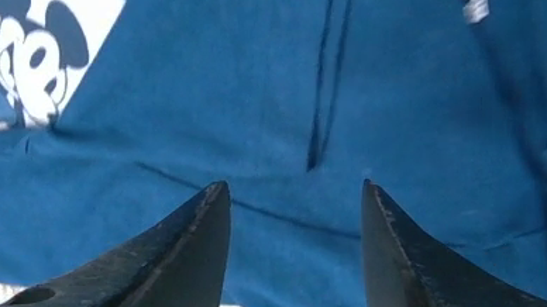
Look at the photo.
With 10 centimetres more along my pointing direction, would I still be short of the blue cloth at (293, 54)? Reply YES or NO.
NO
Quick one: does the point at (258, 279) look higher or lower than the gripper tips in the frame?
lower
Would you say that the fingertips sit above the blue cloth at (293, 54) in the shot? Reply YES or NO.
NO
